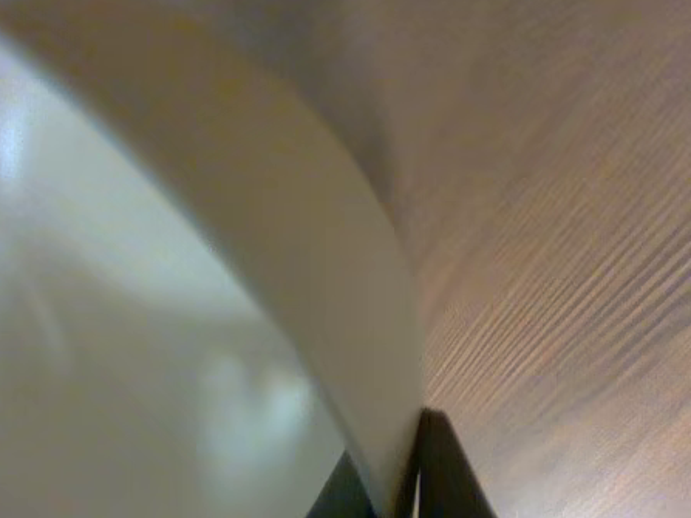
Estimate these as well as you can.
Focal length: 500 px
Q: How far are the surface at [373, 463] and the surface at [685, 92] from each other?
A: Somewhere around 16.4 cm.
Q: How far are the surface at [551, 11] and the surface at [577, 156] from each other?
A: Somewhere around 5.3 cm.
Q: How far are the surface at [144, 323] and the surface at [371, 5] from each other?
A: Somewhere around 15.9 cm.
Q: Distance to the surface at [144, 323] exceeds distance to the surface at [373, 463] by how much?
A: by 9.0 cm
